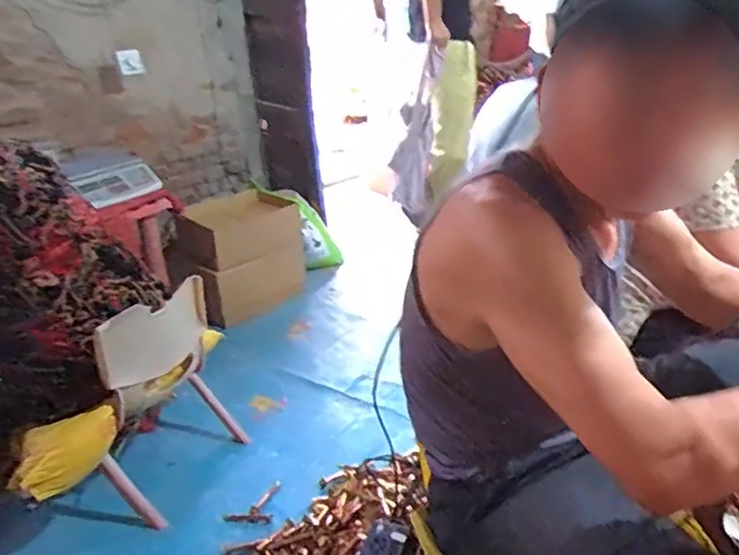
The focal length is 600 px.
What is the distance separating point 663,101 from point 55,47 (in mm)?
2183

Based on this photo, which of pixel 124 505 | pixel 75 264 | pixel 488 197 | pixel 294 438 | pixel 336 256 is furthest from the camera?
pixel 336 256

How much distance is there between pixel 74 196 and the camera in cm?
133.2

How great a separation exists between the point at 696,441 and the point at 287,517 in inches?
43.58

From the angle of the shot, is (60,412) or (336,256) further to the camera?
(336,256)

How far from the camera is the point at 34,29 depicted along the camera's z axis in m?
2.114

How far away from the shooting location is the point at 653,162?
2.009ft

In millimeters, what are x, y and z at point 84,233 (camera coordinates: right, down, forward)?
(-593, -92, 1299)

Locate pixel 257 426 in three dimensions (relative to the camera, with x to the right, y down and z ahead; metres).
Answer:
(-0.304, 0.408, 1.671)

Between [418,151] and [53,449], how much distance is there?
169.7 cm

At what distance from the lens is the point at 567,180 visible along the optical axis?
66.2 cm

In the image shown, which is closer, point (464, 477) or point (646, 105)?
point (646, 105)

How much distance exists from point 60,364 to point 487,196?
1.052 metres

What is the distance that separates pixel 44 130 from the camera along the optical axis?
86.37 inches

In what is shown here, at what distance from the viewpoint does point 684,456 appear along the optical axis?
51.5 cm

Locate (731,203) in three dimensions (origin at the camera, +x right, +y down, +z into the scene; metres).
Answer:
(0.775, -0.159, 1.234)

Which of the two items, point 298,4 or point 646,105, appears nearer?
point 646,105

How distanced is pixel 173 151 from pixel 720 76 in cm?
235.8

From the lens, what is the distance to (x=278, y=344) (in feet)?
6.835

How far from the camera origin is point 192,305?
4.532ft

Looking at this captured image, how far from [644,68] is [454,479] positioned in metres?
0.550

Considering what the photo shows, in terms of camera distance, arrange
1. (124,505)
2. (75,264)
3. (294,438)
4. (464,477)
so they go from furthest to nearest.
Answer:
(294,438)
(124,505)
(75,264)
(464,477)

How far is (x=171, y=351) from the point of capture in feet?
4.538
